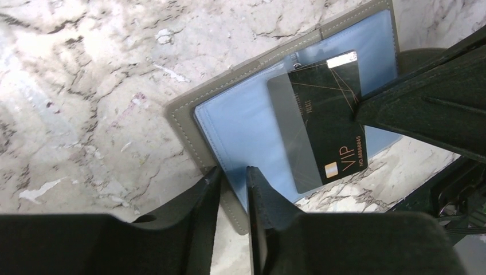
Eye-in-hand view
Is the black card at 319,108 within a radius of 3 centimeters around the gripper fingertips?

No.

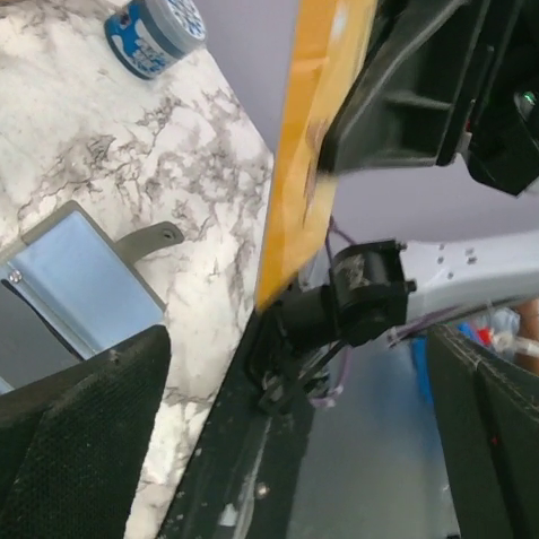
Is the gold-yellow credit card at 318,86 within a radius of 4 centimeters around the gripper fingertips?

No.

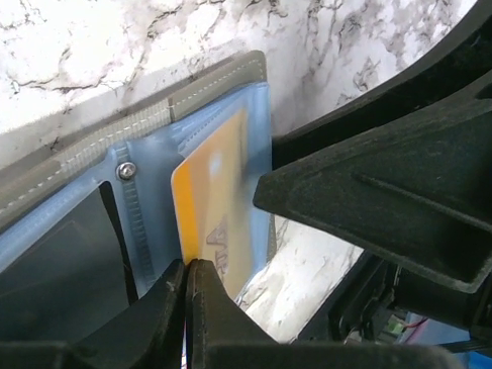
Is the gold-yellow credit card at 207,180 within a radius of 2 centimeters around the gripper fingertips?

No.

